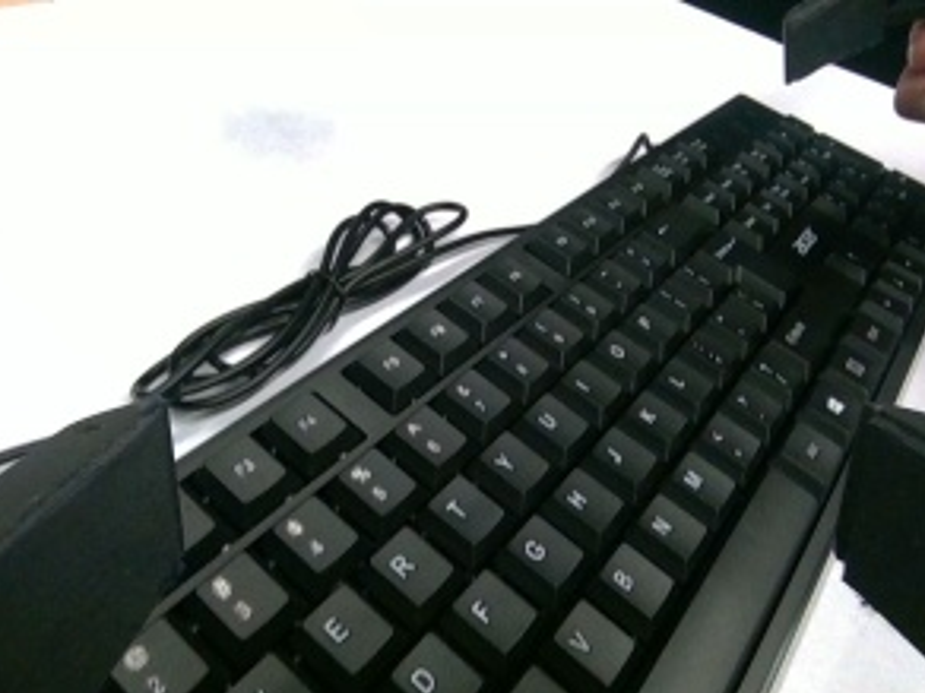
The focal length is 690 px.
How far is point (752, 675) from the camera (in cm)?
14.5
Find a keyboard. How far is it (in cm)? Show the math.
Position in the image: (508, 520)
Edges: (298, 380), (803, 601)
Size in the image = √((803 - 298)² + (601 - 380)²) = 551 px
Actual size ≈ 13.3 cm
Distance from the camera = focal length · actual size / size in the image = 690 · 13.3 / 551 = 16.7 cm
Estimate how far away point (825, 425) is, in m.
0.198
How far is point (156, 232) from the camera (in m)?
0.230
